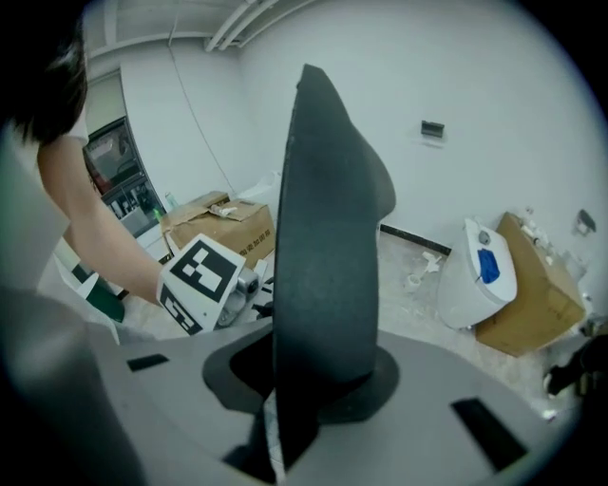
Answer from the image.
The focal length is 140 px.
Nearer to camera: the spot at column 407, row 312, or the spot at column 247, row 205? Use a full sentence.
Comparing the spot at column 407, row 312 and the spot at column 247, row 205, the smaller distance from the camera belongs to the spot at column 407, row 312.
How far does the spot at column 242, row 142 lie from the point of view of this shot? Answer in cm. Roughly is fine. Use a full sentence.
In camera coordinates, the spot at column 242, row 142 has a depth of 167 centimetres.
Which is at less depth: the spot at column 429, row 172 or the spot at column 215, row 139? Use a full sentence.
Between the spot at column 215, row 139 and the spot at column 429, row 172, the nearer to the camera turns out to be the spot at column 429, row 172.
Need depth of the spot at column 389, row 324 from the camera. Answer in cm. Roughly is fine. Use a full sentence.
From the viewpoint of this photo, the spot at column 389, row 324 is 77 centimetres away.
